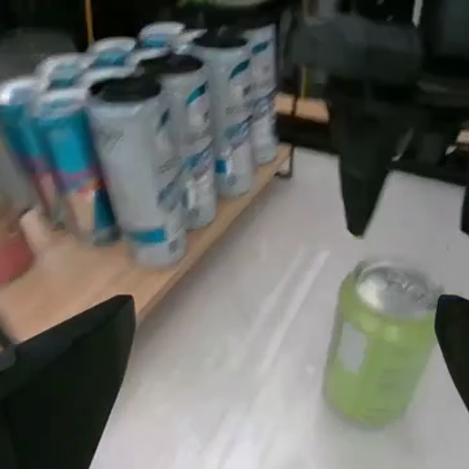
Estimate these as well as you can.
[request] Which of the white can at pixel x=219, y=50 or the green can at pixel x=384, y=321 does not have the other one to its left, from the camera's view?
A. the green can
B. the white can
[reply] B
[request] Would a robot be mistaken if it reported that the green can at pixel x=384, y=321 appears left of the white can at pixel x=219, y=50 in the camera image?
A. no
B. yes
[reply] B
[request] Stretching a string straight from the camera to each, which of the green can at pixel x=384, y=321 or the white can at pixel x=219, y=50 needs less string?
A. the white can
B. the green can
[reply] B
